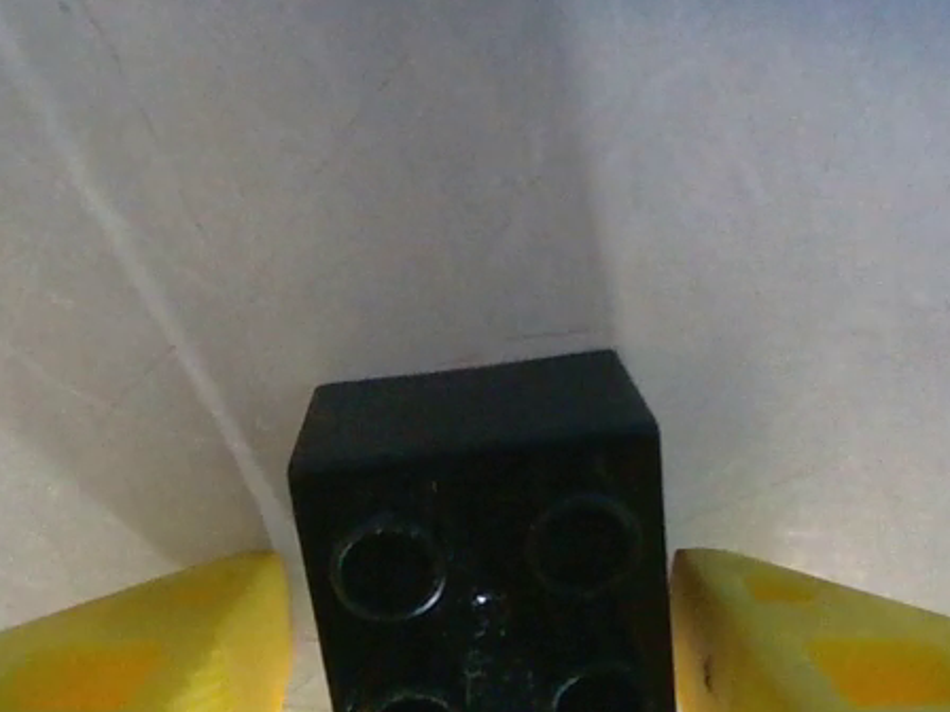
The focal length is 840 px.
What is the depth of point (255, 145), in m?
0.081
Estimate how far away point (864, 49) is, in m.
0.081
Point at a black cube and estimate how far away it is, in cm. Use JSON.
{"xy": [484, 564], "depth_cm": 7.3}
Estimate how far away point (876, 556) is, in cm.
9.5
